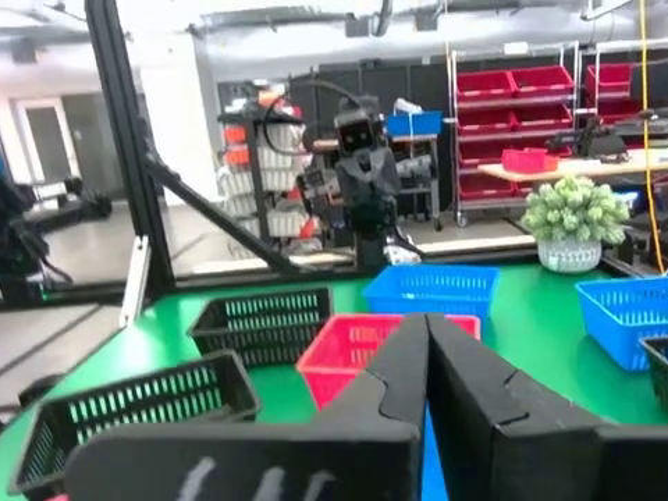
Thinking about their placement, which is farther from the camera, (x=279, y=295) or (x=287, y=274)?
(x=287, y=274)

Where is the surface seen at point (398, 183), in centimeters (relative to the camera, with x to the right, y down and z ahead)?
(8.6, -8.9, 59.2)

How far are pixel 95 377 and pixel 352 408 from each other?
0.545m

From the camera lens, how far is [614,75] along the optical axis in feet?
12.946

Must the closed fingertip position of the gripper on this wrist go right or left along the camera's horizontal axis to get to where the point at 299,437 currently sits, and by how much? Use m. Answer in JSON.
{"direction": "left", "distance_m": 0.024}

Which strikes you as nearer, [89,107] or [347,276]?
[347,276]

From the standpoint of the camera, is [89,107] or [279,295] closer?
[279,295]

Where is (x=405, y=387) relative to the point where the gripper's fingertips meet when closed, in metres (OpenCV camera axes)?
(-0.010, 0.001, -0.041)

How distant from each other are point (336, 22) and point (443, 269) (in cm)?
413.6

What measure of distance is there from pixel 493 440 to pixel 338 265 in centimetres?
74.3

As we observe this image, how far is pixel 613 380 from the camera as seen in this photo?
15.48 inches

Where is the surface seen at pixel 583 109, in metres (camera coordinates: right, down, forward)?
(2.338, -1.325, 4.023)

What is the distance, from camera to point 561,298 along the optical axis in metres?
0.587

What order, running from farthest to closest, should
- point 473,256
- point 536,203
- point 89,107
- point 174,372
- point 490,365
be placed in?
point 89,107 → point 473,256 → point 536,203 → point 174,372 → point 490,365

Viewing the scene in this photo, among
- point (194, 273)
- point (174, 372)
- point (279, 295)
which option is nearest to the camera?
point (174, 372)

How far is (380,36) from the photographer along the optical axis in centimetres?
417.2

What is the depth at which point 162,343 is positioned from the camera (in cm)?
59.6

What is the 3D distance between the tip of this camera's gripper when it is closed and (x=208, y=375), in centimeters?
35.4

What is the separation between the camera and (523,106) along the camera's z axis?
403.7 centimetres

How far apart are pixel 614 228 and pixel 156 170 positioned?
2.271 feet

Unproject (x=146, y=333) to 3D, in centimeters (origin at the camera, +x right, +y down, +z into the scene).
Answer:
(-24.9, 11.1, 63.3)

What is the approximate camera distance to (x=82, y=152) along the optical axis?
4.031m

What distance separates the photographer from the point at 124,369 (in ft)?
1.751

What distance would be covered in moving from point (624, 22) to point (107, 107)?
509.1cm

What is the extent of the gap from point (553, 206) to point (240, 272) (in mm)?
525

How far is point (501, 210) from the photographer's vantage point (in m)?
4.524

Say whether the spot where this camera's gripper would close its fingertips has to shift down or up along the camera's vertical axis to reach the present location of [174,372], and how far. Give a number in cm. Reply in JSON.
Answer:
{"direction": "down", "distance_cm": 8.7}
